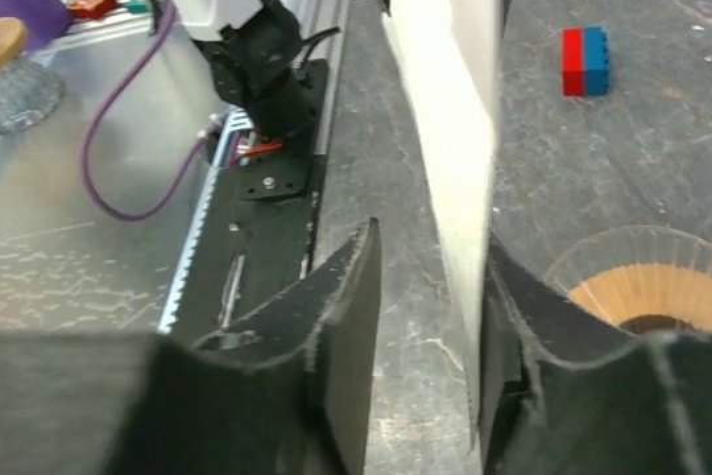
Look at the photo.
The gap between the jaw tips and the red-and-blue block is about 44.7 centimetres.
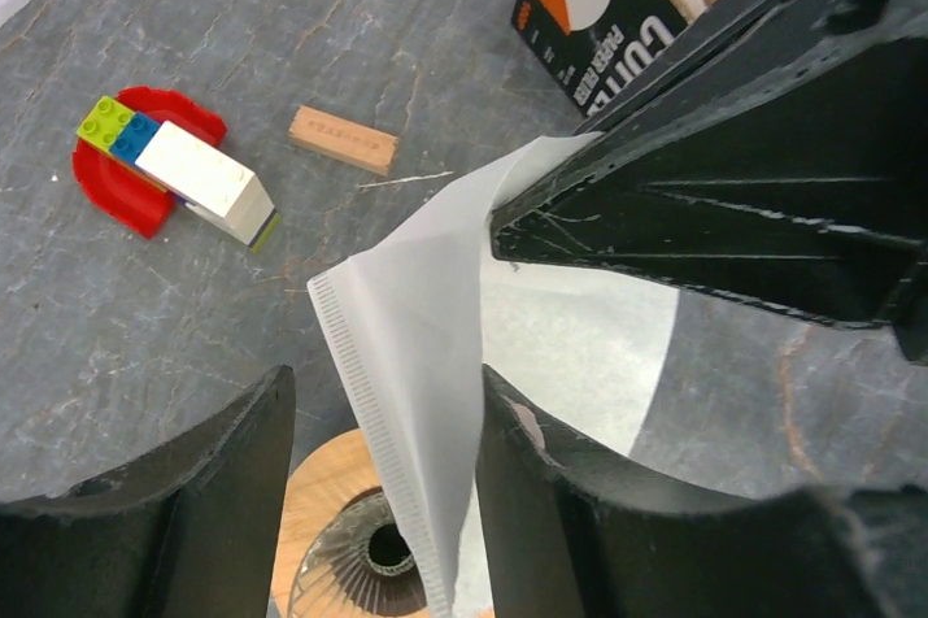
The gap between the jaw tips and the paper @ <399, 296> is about 2.3 centimetres.
